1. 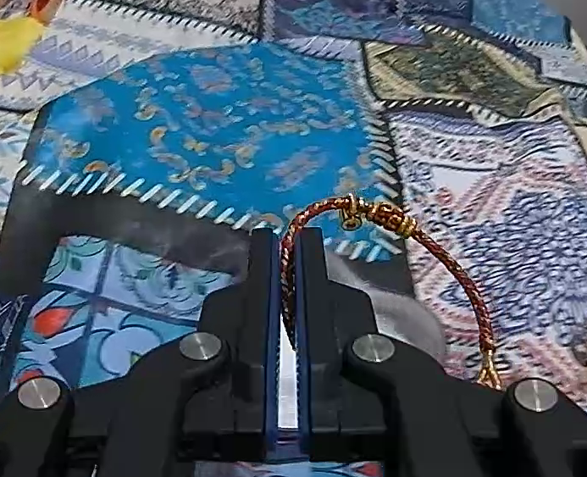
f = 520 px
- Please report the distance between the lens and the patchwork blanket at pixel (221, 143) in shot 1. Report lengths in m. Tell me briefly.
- Estimated at 0.313 m.
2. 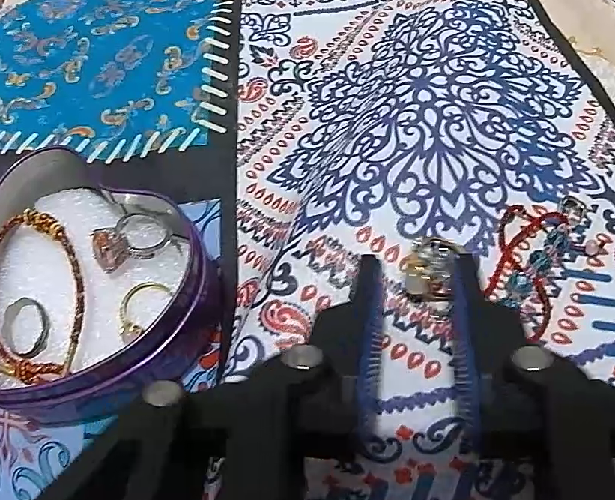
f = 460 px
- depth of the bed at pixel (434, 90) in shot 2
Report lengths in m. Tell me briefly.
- 0.154 m, roughly.
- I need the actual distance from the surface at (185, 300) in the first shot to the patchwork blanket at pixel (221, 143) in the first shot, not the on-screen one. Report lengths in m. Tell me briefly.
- Roughly 0.110 m.
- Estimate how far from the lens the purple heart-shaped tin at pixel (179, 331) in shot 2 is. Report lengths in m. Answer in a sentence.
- I'd estimate 0.140 m.
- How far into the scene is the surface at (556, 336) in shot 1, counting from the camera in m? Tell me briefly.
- Estimated at 0.237 m.
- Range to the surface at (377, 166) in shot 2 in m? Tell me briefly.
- 0.144 m, roughly.
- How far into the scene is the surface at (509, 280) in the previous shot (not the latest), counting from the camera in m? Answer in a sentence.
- That's 0.273 m.
